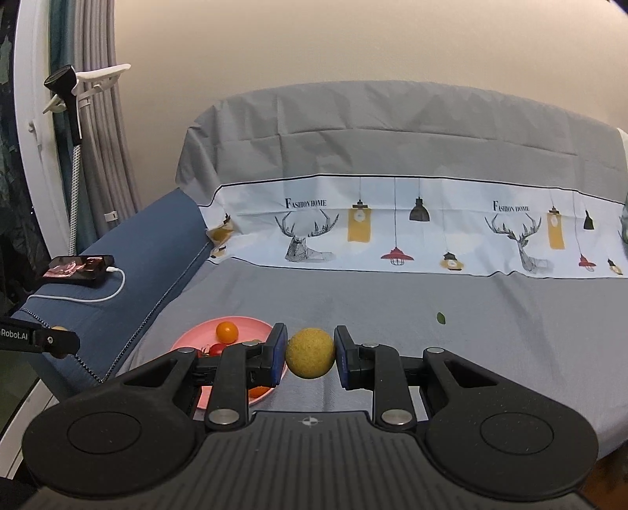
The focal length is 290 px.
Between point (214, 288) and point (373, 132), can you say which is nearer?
point (214, 288)

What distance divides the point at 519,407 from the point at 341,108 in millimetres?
811

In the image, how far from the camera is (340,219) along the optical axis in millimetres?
796

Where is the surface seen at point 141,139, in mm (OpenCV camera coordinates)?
(-694, -503, 976)

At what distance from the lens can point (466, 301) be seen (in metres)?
0.538

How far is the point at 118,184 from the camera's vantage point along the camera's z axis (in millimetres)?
949

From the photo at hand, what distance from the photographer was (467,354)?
1.383ft

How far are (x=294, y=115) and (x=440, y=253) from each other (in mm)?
538

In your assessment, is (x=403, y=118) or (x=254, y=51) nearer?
(x=403, y=118)

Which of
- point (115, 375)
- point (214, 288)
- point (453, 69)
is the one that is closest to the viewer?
point (115, 375)

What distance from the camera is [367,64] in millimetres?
747

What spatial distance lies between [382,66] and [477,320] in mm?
766

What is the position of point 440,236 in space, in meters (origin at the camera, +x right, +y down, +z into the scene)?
(0.345, -0.071, 0.740)

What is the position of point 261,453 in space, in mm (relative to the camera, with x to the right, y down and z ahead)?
(-10, 36, 46)

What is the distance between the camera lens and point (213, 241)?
80.3cm

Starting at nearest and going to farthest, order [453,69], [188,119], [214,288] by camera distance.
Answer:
[214,288] < [453,69] < [188,119]

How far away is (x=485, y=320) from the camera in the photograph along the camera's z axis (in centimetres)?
48.5

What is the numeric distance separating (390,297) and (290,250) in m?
0.296

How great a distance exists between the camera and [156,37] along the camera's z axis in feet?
2.458

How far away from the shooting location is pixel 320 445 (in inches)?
1.94

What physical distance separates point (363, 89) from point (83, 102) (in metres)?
0.856

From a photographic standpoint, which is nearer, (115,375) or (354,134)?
(115,375)

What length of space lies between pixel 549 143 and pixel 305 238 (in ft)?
2.772
